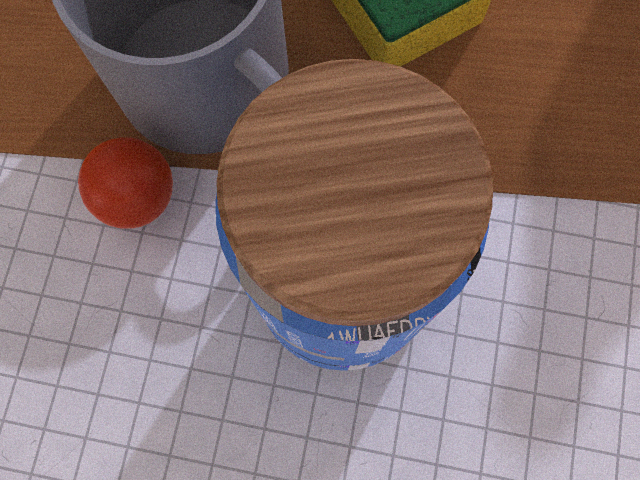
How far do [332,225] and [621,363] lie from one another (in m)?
0.203

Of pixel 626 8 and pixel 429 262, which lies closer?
pixel 429 262

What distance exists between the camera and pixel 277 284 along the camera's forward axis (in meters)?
0.174

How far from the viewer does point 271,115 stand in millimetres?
186

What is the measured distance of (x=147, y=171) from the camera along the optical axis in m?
0.299

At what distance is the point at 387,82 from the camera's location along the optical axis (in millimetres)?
188

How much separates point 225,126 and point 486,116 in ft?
0.440

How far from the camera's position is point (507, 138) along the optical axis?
0.341 m

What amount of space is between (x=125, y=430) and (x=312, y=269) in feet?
0.587

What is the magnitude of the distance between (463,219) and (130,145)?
179mm

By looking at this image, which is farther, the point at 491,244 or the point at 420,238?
the point at 491,244

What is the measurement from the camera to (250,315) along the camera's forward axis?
1.054ft

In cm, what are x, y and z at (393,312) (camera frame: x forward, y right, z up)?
(17.3, 1.9, -1.9)

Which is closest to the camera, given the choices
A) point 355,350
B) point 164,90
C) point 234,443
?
point 355,350

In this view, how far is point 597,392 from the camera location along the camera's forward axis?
0.310 meters

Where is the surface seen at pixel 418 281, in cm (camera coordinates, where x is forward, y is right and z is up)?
(17.3, 2.6, -1.1)

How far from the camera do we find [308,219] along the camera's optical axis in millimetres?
178
